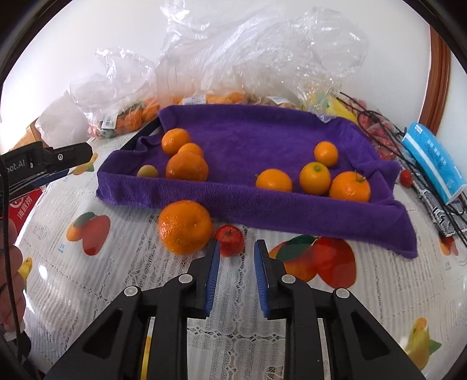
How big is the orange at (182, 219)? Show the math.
Actual size ≈ 4.1 cm
Edges: (177, 201), (192, 253)
Apparent size = √((192 − 177)² + (253 − 201)²) = 54 px
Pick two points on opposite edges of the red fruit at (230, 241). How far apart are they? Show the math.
Actual size ≈ 2.4 cm
Edges: (224, 225), (235, 254)
Apparent size = √((235 − 224)² + (254 − 225)²) = 31 px
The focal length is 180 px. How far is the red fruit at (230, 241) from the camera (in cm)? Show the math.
Depth = focal length × actual size / apparent size = 180 × 2.4 / 31 = 13.9 cm
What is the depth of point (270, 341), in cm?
9.3
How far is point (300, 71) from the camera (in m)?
0.188
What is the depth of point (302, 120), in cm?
26.7
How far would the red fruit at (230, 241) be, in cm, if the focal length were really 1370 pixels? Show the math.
Depth = focal length × actual size / apparent size = 1370 × 2.4 / 31 = 106.1 cm
